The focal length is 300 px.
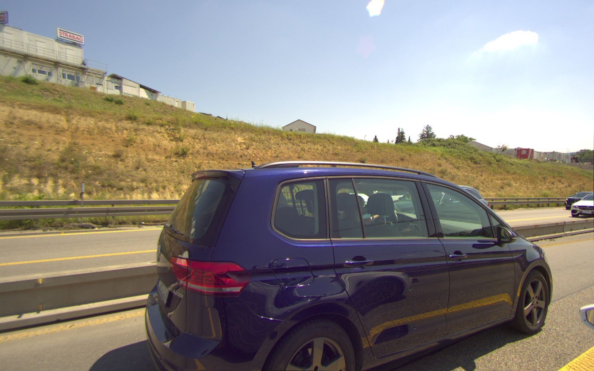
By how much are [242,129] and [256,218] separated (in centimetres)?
2227

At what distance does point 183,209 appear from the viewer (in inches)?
64.2

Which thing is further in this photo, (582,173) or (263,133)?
(582,173)

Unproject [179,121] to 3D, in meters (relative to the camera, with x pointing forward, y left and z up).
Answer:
(21.99, 8.65, 4.64)

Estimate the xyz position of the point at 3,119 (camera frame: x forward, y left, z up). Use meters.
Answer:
(15.86, 15.41, 3.41)

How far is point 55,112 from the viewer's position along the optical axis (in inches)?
709

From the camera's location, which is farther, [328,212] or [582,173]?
[582,173]

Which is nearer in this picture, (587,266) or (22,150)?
(587,266)

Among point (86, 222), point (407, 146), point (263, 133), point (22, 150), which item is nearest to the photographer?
point (86, 222)

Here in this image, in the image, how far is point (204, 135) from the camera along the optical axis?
858 inches

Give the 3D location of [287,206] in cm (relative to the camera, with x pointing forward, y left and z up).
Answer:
(305, 11, -18)

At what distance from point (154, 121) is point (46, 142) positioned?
21.5 feet

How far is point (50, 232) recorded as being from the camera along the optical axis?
859cm

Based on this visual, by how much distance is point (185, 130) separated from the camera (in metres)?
21.5

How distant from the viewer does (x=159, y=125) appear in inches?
809

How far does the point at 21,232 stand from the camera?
28.3ft

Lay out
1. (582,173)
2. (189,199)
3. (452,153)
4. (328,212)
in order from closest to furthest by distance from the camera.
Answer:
(189,199)
(328,212)
(452,153)
(582,173)

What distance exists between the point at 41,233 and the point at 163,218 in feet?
29.2

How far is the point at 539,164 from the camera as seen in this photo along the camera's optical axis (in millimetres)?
47999

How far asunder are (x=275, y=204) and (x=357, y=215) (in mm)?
995

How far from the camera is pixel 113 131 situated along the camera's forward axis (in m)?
18.5

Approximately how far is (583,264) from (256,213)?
6.80 meters

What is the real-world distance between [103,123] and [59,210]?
36.4 feet
